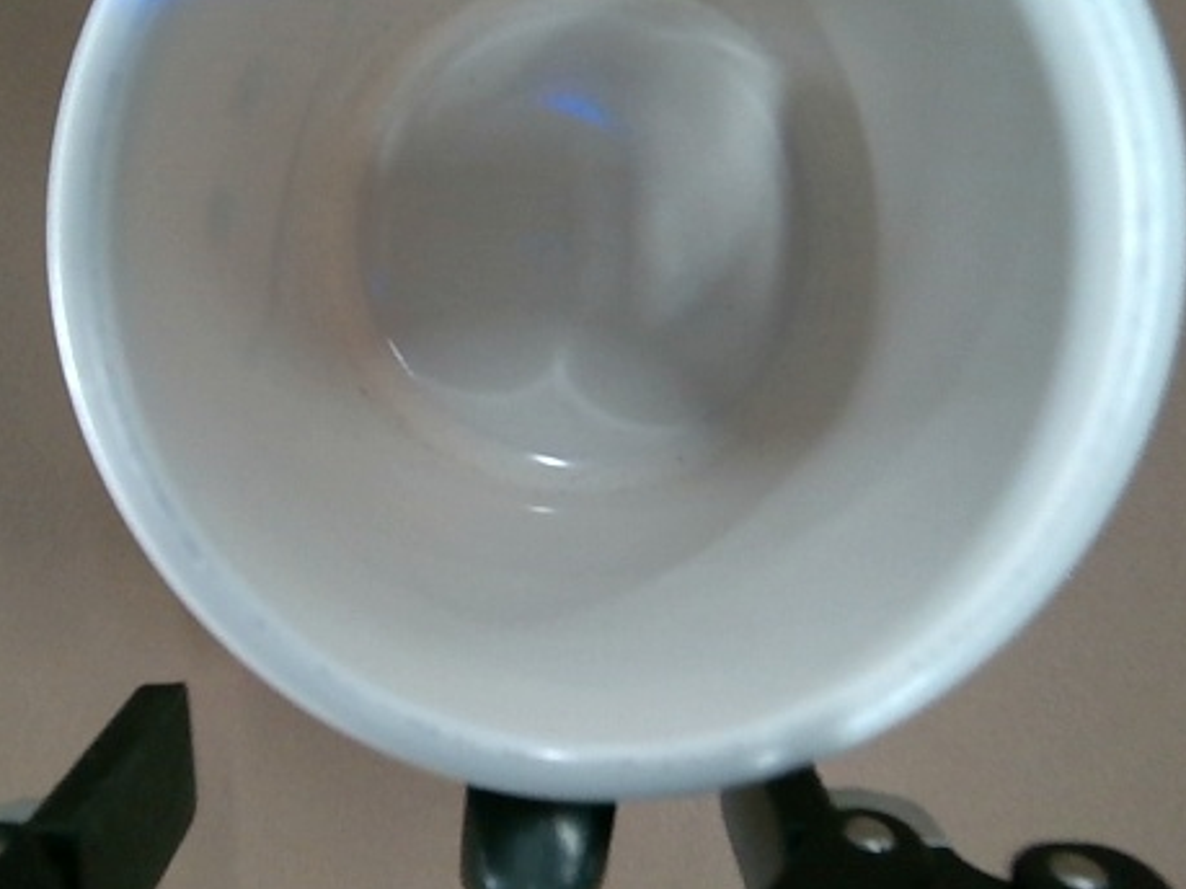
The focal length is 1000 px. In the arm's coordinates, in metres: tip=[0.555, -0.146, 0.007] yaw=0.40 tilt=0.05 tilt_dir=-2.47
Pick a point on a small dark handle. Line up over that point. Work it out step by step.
Small dark handle: at (530, 854)
Spot straight below the gripper: (461, 682)
Offset right in the picture ≈ 0.014 m
Offset up in the picture ≈ 0.013 m (as if seen from straight overhead; perspective puts the point's pixel below the landing spot)
Picture right, in the arm's axes = (cos(yaw), sin(yaw)) = (cos(0.40), sin(0.40)) = (0.921, 0.389)
Picture up, in the arm's axes = (-sin(yaw), cos(yaw)) = (-0.389, 0.921)
Move = offset right · picture right + offset up · picture up = 0.014 · (0.921, 0.389) + 0.013 · (-0.389, 0.921) = (0.008, 0.017) m
New position = tip + move = (0.555, -0.146) + (0.008, 0.017) = (0.563, -0.129) m
Length of the move = √(0.008² + 0.017²) = 0.019 m
Already lined up (within 0.02 m)? 0.019 < 0.02, so yes
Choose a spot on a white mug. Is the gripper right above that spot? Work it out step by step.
White mug: at (624, 174)
Spot straight below the gripper: (461, 682)
Offset right in the picture ≈ 0.028 m
Offset up in the picture ≈ 0.086 m
Picture right, in the arm's axes = (cos(yaw), sin(yaw)) = (cos(0.40), sin(0.40)) = (0.921, 0.389)
Picture up, in the arm's axes = (-sin(yaw), cos(yaw)) = (-0.389, 0.921)
Move = offset right · picture right + offset up · picture up = 0.028 · (0.921, 0.389) + 0.086 · (-0.389, 0.921) = (-0.008, 0.090) m
New position = tip + move = (0.555, -0.146) + (-0.008, 0.090) = (0.547, -0.056) m
Length of the move = √((-0.008)² + 0.090²) = 0.090 m
Lined up (within 0.02 m)? 0.090 ≥ 0.02, so no
